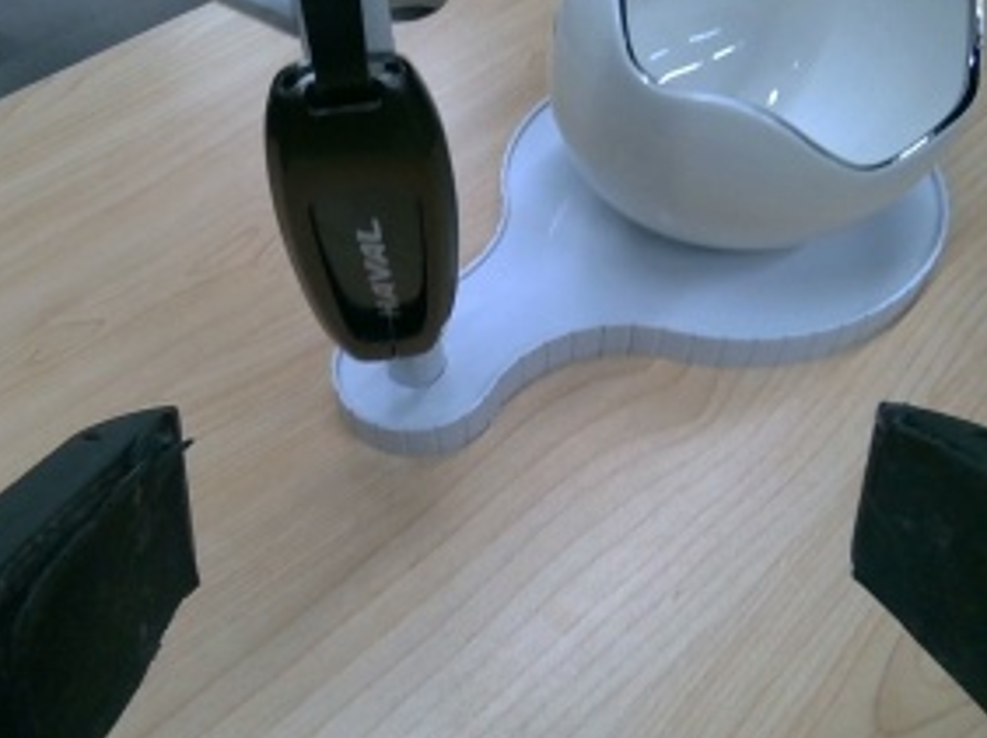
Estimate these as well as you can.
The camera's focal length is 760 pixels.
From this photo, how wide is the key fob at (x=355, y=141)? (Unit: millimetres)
roughly 39 millimetres
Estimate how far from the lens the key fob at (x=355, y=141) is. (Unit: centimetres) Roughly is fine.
roughly 15 centimetres
